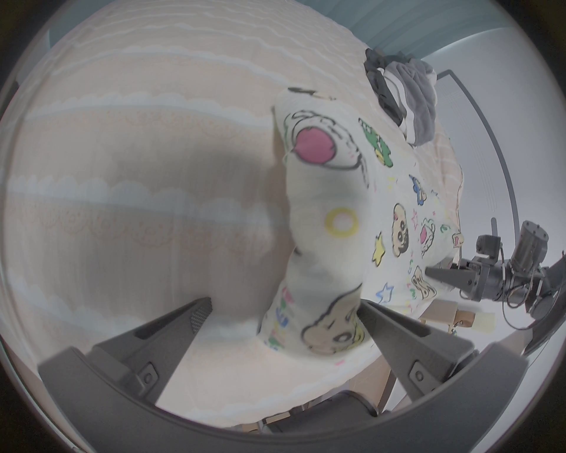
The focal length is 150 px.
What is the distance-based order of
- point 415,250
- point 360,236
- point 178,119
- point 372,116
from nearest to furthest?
point 360,236, point 178,119, point 415,250, point 372,116

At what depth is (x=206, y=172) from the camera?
8.6 cm

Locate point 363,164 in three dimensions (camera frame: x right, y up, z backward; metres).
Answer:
(0.037, 0.029, -0.063)

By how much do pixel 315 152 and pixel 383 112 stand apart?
328 mm

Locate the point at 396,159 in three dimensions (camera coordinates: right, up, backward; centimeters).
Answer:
(11.6, 6.9, -12.7)

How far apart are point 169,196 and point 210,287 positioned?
58 mm

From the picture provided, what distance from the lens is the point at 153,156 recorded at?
0.071 m

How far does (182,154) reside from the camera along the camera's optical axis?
0.261 ft

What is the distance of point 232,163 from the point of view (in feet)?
0.308

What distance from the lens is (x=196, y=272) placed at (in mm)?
77

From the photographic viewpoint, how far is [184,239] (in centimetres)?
7.6

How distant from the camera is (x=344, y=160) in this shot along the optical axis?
0.060 metres

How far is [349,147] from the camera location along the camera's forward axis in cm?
6.3

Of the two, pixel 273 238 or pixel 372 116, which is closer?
pixel 273 238

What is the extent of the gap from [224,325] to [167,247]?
57 mm

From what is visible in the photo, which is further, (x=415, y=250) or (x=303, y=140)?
(x=415, y=250)

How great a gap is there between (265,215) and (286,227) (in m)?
0.017

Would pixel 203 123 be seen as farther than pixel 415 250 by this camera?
No

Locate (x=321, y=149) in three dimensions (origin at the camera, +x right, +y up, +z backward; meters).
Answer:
(0.017, 0.034, -0.062)

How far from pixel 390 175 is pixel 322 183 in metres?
0.097

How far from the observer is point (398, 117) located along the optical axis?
9.66 inches

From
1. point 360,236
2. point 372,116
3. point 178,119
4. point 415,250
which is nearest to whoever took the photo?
point 360,236

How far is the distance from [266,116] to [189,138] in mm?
65
